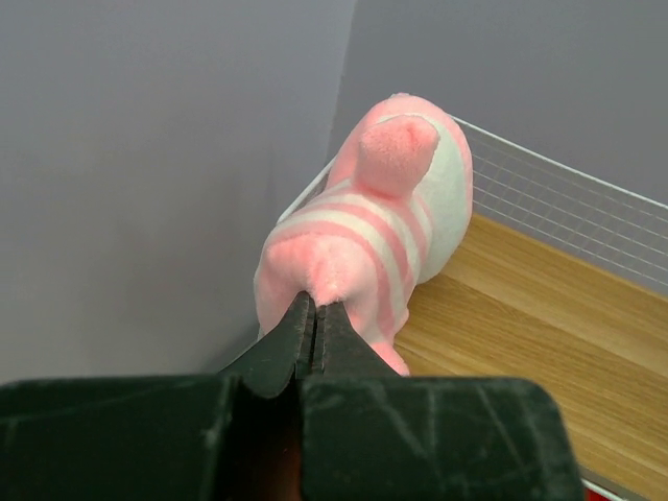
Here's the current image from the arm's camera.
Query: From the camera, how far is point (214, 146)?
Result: Roughly 377 mm
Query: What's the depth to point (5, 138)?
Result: Roughly 231 mm
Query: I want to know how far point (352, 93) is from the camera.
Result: Roughly 512 mm
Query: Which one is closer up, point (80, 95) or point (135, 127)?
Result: Point (80, 95)
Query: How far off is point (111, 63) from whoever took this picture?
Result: Roughly 258 mm
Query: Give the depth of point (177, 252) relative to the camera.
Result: Roughly 417 mm
